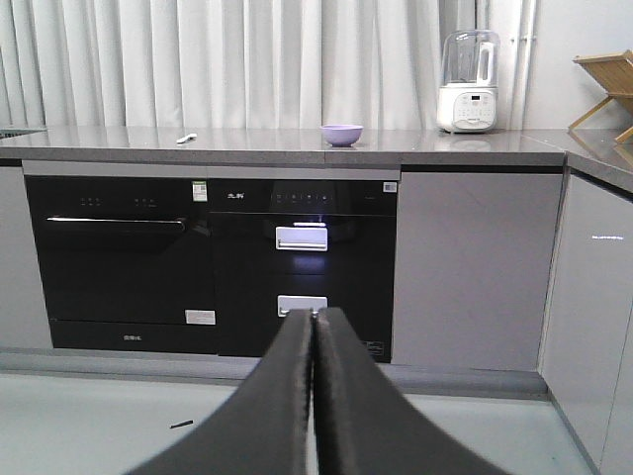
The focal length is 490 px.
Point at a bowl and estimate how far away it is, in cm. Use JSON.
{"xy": [341, 136], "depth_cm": 148.6}
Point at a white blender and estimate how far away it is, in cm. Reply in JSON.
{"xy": [467, 101], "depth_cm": 177.3}
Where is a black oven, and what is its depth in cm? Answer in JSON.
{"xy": [300, 242], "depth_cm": 155.2}
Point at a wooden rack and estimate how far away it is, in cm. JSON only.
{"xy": [611, 69], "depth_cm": 166.4}
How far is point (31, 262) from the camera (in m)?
1.647
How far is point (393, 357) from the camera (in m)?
1.645
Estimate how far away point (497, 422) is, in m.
1.512
